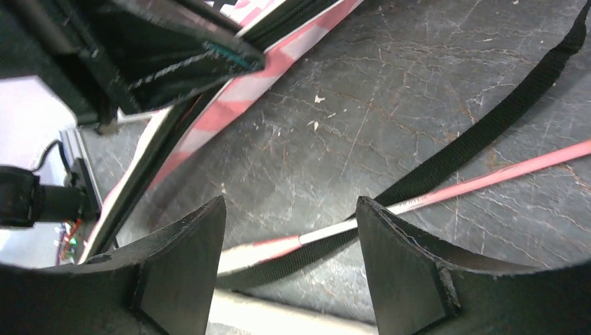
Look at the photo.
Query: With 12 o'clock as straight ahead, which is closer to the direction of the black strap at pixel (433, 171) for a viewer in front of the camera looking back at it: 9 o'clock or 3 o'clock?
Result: 9 o'clock
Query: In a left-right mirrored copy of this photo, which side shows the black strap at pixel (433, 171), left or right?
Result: left
